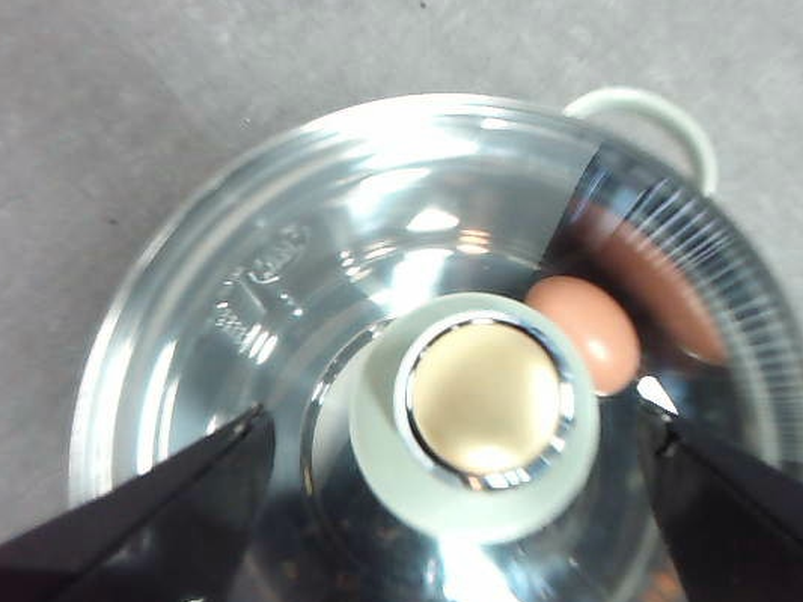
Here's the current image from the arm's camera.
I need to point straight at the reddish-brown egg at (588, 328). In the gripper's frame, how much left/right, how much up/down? 5.6cm to the right / 4.7cm down
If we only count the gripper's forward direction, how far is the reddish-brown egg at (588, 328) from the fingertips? 15.0cm
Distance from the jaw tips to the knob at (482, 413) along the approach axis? 3.6cm
